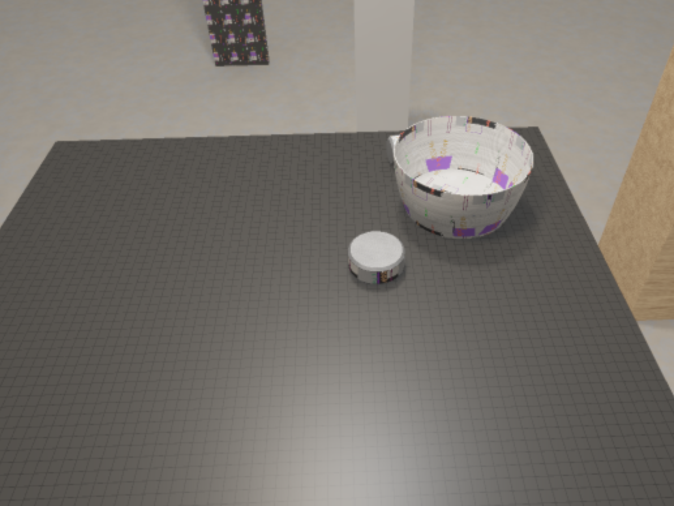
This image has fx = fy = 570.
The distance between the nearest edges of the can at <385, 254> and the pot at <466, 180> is 5.9 centimetres.
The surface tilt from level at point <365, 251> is 0 deg.
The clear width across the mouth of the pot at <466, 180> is 21.6 centimetres.
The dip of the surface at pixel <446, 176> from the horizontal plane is 1 deg.
